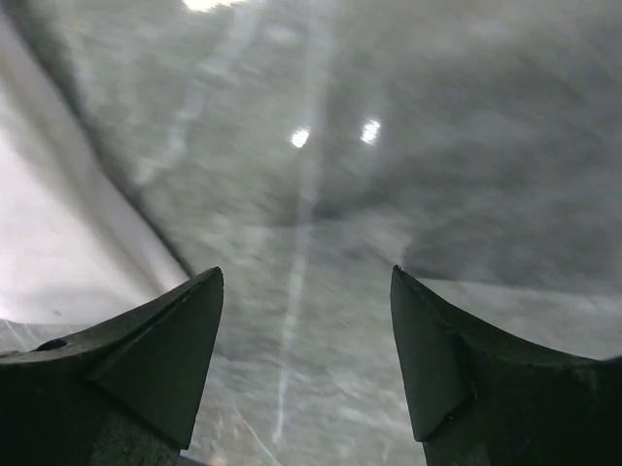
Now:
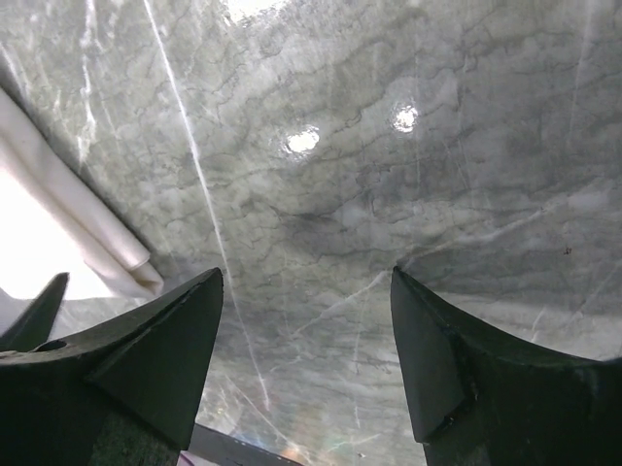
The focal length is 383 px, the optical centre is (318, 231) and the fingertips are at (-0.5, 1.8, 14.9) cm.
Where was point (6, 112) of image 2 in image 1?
[63, 124]
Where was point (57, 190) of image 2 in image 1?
[106, 214]
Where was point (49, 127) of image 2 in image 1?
[106, 143]
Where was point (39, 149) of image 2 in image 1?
[90, 166]
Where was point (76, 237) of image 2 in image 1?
[117, 264]
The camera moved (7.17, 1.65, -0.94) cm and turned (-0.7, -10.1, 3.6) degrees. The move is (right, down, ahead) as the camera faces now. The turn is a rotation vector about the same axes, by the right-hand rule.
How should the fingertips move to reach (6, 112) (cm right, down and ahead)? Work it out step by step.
Match in image 1: (63, 124)
Lens distortion: small
With the camera's turn undone = (63, 124) rotated by (0.7, 10.1, -3.6) degrees = (145, 142)
Disparity in x = 145 - 6 = 139 px
Pixels from centre = 145 - 318 = -173 px
Depth = (focal length * move right - pixels from centre * move ahead) / disparity = (383 * 7.17 - (-173) * (-0.94)) / 139 = (2746.11 - 162.62) / 139 = 2583.49 / 139 = 18.6 cm
Right of the camera: about -15.4 cm
Down from the camera: about -5.9 cm
Offset = (right, down, depth) - fingertips = (-15.4, -5.9, 18.6) - (-0.5, 1.8, 14.9) = (-14.9, -7.7, 3.7) cm
Between the fingers? no
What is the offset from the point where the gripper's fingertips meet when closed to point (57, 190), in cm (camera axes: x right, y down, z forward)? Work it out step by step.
Match in image 1: (106, 214)
Lens distortion: small
With the camera's turn undone = (106, 214) rotated by (0.7, 10.1, -3.6) degrees = (186, 221)
Disparity in x = 186 - 57 = 129 px
Pixels from centre = 186 - 318 = -132 px
Depth = (focal length * move right - pixels from centre * move ahead) / disparity = (383 * 7.17 - (-132) * (-0.94)) / 129 = (2746.11 - 124.08) / 129 = 2622.03 / 129 = 20.3 cm
Right of the camera: about -14.0 cm
Down from the camera: about -2.2 cm
Offset = (right, down, depth) - fingertips = (-14.0, -2.2, 20.3) - (-0.5, 1.8, 14.9) = (-13.5, -4.0, 5.4) cm
Between the fingers? no
